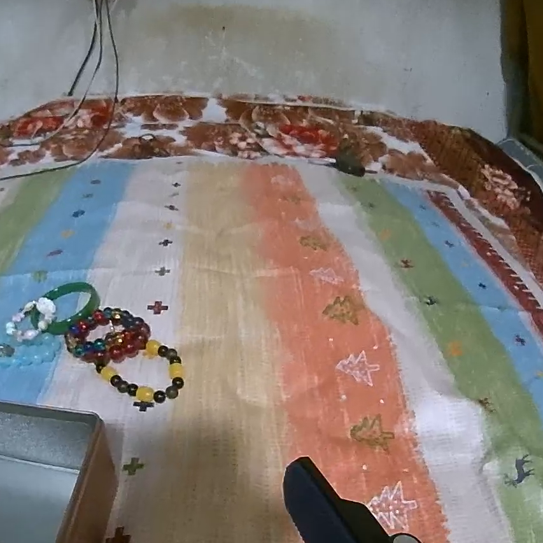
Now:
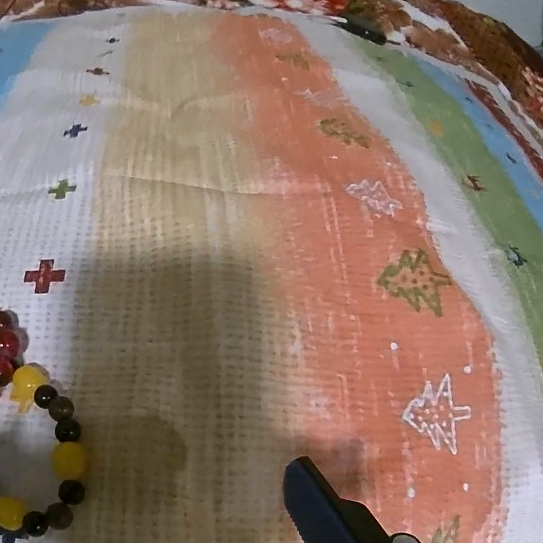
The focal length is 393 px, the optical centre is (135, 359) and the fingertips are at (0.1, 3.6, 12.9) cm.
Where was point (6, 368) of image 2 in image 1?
[144, 338]
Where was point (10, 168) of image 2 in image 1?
[129, 258]
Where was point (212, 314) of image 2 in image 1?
[238, 325]
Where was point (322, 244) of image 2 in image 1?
[292, 296]
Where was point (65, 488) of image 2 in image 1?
[175, 381]
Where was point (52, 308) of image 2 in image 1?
[162, 320]
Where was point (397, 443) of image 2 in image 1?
[333, 376]
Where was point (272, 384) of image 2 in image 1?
[266, 351]
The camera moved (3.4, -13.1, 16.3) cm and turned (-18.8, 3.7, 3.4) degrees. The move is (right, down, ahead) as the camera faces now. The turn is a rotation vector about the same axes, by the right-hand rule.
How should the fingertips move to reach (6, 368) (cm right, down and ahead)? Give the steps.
Same point in image 1: (144, 338)
Lens distortion: small
Corrected for the turn = (144, 338) rotated by (18.8, -3.7, -3.4) degrees = (113, 202)
Shift in y = 202 - 368 = -166 px
Pixels from centre = 202 - 359 = -157 px
Depth = (focal length * move down - pixels from centre * move ahead) / shift = (393 * (-13.1) - (-157) * 16.3) / (-166) = (-5148.3 - (-2559.1)) / (-166) = -2589.2 / (-166) = 15.6 cm
Right of the camera ≈ -5.3 cm
Down from the camera ≈ 0.4 cm
From the fingertips = (right, down, depth) - fingertips = (-5.3, 0.4, 15.6) - (0.1, 3.6, 12.9) = (-5.4, -3.2, 2.7) cm
Would the fingertips close on that exact spot? no
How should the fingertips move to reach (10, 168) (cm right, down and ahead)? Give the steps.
Same point in image 1: (129, 258)
Lens distortion: too large to triangulate
Depth by eye ≈ 22.0 cm
Right of the camera ≈ -8.0 cm
Down from the camera ≈ -12.2 cm
From the fingertips = (right, down, depth) - fingertips = (-8.0, -12.2, 22.0) - (0.1, 3.6, 12.9) = (-8.1, -15.8, 9.1) cm
Would the fingertips close on that exact spot? no
